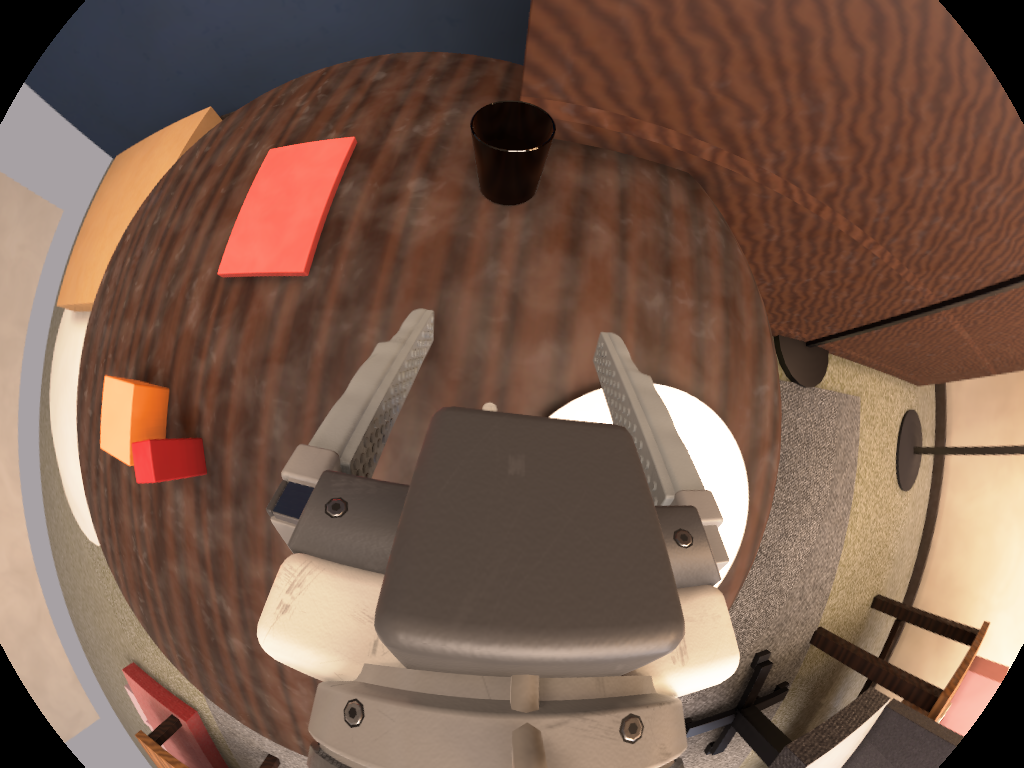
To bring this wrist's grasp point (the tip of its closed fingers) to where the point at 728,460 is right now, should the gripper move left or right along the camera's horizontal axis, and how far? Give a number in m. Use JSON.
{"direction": "right", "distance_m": 0.207}

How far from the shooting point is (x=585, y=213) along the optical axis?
0.31m

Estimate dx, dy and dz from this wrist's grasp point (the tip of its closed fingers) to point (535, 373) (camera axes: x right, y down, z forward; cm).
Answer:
(1.8, 1.5, 12.6)

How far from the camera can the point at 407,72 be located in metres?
0.33

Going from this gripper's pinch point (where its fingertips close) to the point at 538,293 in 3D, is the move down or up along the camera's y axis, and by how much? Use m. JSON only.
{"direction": "up", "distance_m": 0.057}

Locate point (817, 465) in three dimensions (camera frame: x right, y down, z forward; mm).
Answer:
(980, 261, 782)

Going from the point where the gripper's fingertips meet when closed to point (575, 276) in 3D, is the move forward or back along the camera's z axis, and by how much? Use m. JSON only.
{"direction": "forward", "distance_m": 0.137}

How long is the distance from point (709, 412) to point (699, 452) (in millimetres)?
38

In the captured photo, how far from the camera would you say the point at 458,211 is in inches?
11.99

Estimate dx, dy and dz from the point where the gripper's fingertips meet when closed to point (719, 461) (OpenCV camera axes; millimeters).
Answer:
(196, 98, 116)

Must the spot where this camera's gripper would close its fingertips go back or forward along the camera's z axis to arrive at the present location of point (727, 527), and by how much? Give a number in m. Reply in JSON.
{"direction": "forward", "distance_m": 0.110}

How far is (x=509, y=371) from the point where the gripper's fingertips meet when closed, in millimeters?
125

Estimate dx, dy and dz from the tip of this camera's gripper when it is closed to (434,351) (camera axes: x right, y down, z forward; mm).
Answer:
(-68, -4, 123)

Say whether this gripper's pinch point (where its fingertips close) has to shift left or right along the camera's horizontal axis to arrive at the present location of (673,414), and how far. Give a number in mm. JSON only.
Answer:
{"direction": "right", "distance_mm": 142}

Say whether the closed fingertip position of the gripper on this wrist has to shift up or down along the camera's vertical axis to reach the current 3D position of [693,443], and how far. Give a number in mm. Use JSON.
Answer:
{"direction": "down", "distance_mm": 78}

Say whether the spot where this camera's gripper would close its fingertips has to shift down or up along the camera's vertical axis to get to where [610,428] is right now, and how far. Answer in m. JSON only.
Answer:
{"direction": "down", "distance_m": 0.031}

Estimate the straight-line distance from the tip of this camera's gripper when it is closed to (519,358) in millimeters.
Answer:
126

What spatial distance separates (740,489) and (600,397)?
180 millimetres

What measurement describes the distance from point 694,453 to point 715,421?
37mm

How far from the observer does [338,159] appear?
29.3 centimetres
